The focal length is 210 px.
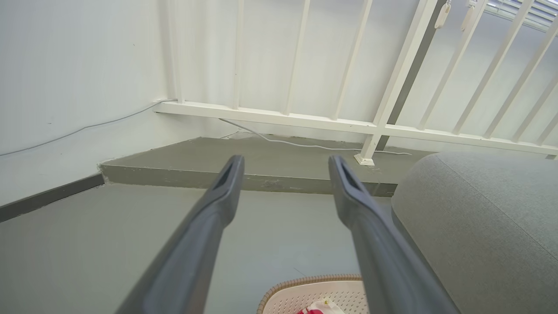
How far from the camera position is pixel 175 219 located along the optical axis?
24.59 inches

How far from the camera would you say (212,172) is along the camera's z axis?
0.724 meters
